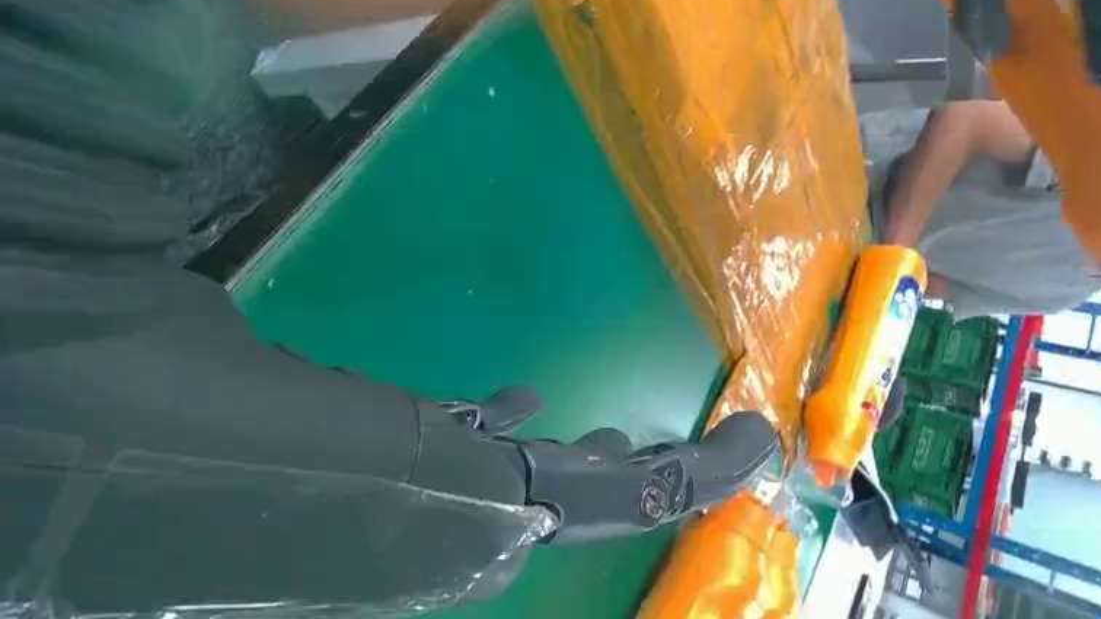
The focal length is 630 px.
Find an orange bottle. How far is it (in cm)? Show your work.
Pixel: (889, 276)
Edge pixels: (817, 481), (902, 247)
Size in pixels = sqrt((902 - 817)^2 + (481 - 247)^2) = 249 px
Real size ≈ 26.3 cm
Depth = focal length * real size / size in pixels = 630 * 26.3 / 249 = 66.5 cm
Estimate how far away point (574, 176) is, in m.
0.320
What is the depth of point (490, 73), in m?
0.267
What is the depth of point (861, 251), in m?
0.725
